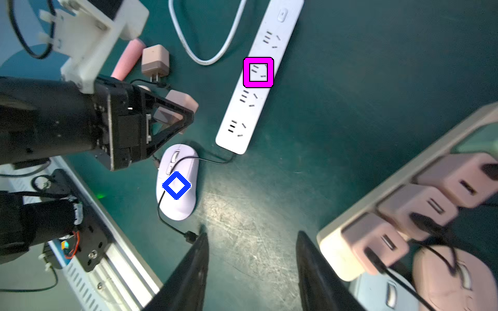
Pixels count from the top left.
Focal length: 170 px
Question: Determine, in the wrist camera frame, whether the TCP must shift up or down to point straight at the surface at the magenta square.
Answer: up

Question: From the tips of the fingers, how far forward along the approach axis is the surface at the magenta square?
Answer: approx. 8.0 in

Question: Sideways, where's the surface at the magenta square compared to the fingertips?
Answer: right by 0.3 in

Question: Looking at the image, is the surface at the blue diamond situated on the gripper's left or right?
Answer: left

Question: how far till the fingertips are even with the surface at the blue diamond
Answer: approx. 5.6 in

